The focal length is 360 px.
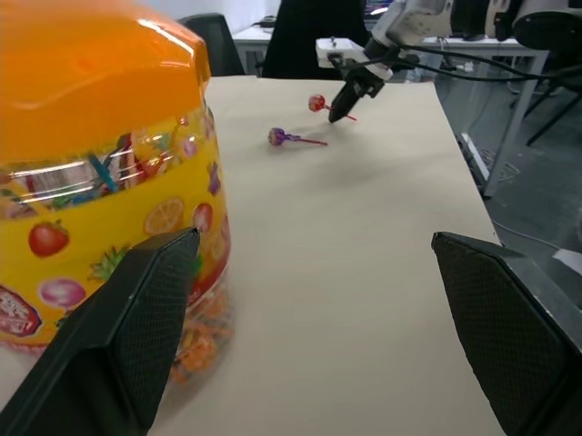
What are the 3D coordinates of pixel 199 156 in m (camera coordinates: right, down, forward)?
(-0.041, -0.028, 0.162)

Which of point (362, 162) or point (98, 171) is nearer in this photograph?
point (98, 171)

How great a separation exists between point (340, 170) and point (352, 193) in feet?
0.189

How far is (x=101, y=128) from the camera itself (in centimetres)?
12.0

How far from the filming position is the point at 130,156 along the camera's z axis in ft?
0.433

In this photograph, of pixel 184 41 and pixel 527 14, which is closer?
pixel 184 41

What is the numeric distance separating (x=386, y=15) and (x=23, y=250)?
482mm

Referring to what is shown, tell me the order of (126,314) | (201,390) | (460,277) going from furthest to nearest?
(201,390) → (460,277) → (126,314)

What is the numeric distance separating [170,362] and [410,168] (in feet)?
1.381

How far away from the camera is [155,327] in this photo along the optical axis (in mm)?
71

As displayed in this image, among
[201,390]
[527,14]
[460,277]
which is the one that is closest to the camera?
[460,277]

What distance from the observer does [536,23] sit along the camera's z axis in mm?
343

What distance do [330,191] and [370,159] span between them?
0.097 metres

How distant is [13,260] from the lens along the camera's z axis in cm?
12.9

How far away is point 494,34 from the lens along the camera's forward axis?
38.1 cm

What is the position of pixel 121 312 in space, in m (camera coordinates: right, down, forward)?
(-0.029, 0.016, 0.060)

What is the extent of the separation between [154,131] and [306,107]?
52.7 cm

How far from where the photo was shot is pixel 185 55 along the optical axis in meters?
0.141

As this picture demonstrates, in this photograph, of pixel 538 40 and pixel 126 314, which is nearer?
pixel 126 314

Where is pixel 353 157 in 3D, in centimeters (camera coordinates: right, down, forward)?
(8.3, -8.2, 47.6)

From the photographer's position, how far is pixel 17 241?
0.125m

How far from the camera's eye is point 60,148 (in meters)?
0.116
